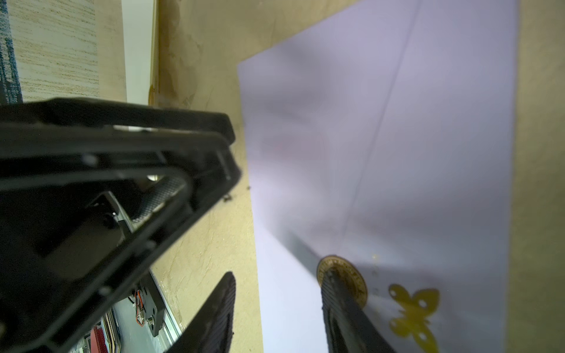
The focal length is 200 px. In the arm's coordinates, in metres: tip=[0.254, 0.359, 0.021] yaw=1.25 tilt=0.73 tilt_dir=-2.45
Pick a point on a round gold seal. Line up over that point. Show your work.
Round gold seal: at (354, 281)
Where the gripper would land: (299, 271)
Gap right in the picture ≈ 0.029 m
Gap up in the picture ≈ 0.007 m, after correcting for the viewing angle (in raw pixels, the point is below the landing spot)
Picture right, in the arm's axes = (cos(yaw), sin(yaw)) = (cos(1.25), sin(1.25)) = (0.315, 0.949)
Picture up, in the arm's axes = (-sin(yaw), cos(yaw)) = (-0.949, 0.315)
Move = gap right × picture right + gap up × picture up = 0.029 × (0.315, 0.949) + 0.007 × (-0.949, 0.315) = (0.002, 0.030) m
Target = tip + move = (0.254, 0.359) + (0.002, 0.030) = (0.256, 0.389) m
Distance to move = √(0.002² + 0.030²) = 0.030 m
Lined up before the move (within 0.02 m)? 0.030 ≥ 0.02, so no
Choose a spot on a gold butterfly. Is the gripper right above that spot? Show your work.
Gold butterfly: at (418, 305)
Where the gripper would land: (299, 271)
Gap right in the picture ≈ 0.053 m
Gap up in the picture ≈ 0.007 m, after correcting for the viewing angle (in raw pixels, the point is below the landing spot)
Picture right, in the arm's axes = (cos(yaw), sin(yaw)) = (cos(1.25), sin(1.25)) = (0.315, 0.949)
Picture up, in the arm's axes = (-sin(yaw), cos(yaw)) = (-0.949, 0.315)
Move = gap right × picture right + gap up × picture up = 0.053 × (0.315, 0.949) + 0.007 × (-0.949, 0.315) = (0.010, 0.053) m
Target = tip + move = (0.254, 0.359) + (0.010, 0.053) = (0.264, 0.412) m
Distance to move = √(0.010² + 0.053²) = 0.054 m
Lined up (within 0.02 m)? 0.054 ≥ 0.02, so no
